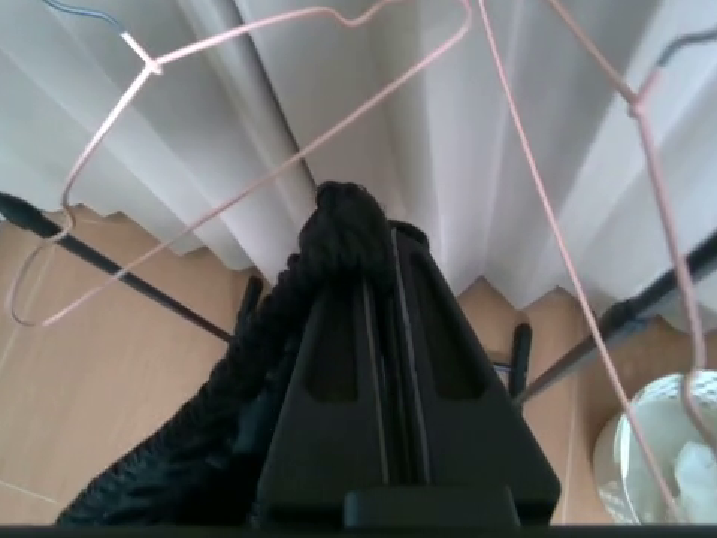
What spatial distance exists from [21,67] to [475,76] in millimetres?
660

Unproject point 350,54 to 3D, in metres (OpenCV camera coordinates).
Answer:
(-0.011, -0.262, 0.596)

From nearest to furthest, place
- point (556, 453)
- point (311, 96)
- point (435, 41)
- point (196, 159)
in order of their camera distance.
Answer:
1. point (435, 41)
2. point (311, 96)
3. point (196, 159)
4. point (556, 453)

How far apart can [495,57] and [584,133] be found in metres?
0.14

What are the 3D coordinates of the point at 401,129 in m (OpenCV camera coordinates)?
(0.060, -0.202, 0.709)

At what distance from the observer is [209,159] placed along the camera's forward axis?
0.86m

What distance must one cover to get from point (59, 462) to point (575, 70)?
62.19 inches

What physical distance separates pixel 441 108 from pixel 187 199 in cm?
67.1

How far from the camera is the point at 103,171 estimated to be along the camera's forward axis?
1.12 metres

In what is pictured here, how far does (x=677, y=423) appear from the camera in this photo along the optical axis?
3.757 feet

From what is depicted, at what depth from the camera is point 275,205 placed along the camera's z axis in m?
1.06

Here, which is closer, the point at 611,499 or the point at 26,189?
the point at 611,499

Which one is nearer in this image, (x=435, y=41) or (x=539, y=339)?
(x=435, y=41)

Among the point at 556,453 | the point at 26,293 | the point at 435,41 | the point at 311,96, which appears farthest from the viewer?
the point at 26,293

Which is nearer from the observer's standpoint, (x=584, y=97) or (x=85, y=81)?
(x=584, y=97)

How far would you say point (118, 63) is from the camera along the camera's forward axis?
24.90 inches

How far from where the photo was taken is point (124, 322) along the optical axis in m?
1.51

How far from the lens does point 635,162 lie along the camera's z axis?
729 millimetres

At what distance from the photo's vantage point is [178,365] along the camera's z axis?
4.687ft

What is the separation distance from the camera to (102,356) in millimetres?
1477

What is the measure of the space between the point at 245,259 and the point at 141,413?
1.760ft

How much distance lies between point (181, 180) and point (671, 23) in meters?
0.85

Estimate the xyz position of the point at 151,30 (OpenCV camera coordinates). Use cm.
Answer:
(-26.4, -30.4, 61.0)
